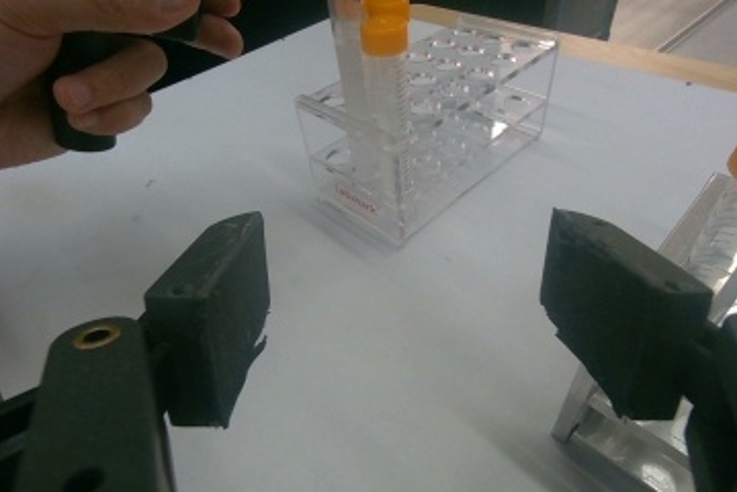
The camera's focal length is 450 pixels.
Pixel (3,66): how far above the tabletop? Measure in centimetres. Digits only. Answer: 13.1
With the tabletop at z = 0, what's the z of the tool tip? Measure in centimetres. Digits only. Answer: 10.2
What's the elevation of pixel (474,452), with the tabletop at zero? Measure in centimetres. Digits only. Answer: 0.0
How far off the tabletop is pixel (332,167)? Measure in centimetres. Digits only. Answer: 3.2
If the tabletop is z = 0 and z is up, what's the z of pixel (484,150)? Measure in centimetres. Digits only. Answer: 2.1
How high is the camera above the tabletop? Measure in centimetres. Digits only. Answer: 18.8
